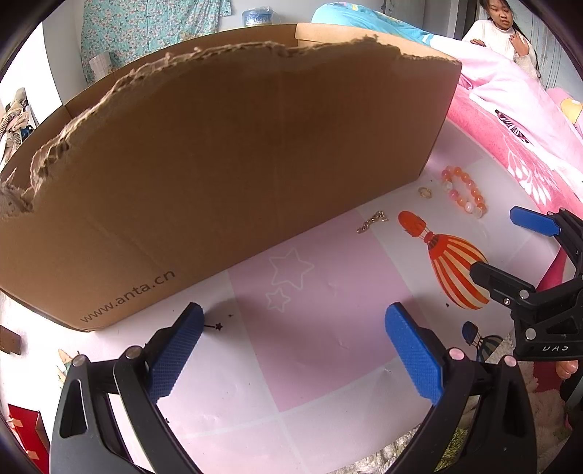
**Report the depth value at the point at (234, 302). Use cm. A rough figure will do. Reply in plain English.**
That's 11 cm.

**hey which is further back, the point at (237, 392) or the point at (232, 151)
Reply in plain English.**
That's the point at (237, 392).

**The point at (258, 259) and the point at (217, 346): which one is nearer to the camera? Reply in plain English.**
The point at (217, 346) is in front.

